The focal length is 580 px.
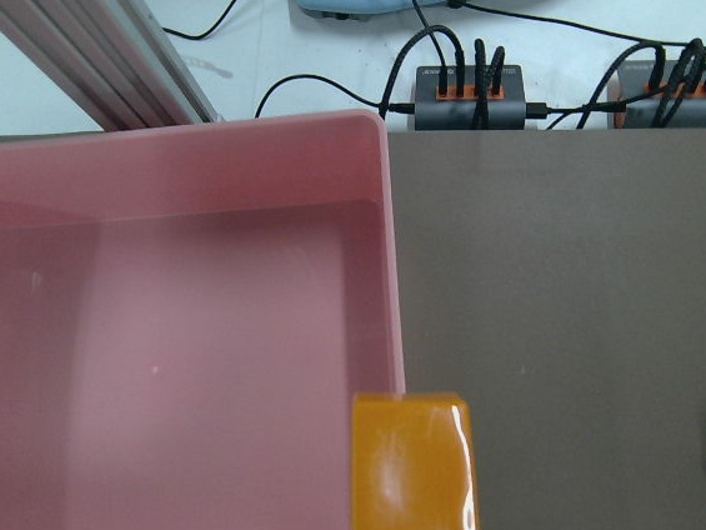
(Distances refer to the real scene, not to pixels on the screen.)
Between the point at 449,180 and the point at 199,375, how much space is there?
21.0cm

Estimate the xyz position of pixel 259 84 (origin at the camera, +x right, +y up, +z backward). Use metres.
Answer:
(-0.090, 0.174, -0.558)

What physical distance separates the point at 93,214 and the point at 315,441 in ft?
0.717

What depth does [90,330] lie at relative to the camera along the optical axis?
1.285ft

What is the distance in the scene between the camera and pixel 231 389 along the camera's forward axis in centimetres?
36.8

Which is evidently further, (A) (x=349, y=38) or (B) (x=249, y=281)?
(A) (x=349, y=38)

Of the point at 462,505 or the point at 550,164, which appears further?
the point at 550,164

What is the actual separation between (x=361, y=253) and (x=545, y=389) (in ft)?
0.472

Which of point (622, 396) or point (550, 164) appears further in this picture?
point (550, 164)

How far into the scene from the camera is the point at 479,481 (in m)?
0.341

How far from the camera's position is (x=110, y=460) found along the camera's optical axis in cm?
36.7

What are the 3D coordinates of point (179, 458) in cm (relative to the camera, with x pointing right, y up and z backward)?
(-10.8, -12.0, -36.2)

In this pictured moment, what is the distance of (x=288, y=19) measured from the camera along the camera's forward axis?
57.5 centimetres

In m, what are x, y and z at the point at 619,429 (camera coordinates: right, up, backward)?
(0.159, -0.098, -0.342)

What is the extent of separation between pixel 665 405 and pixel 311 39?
44.1 cm

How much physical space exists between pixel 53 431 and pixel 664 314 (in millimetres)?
395

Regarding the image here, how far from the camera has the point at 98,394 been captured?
14.92 inches

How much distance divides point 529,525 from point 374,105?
1.173 ft

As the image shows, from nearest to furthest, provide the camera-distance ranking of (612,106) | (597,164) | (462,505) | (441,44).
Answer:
(462,505), (597,164), (612,106), (441,44)

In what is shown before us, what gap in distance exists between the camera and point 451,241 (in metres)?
0.383

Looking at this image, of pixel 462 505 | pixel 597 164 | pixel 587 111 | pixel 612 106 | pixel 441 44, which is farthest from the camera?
pixel 441 44

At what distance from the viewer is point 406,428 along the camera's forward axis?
0.487 feet

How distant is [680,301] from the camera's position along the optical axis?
1.173 ft
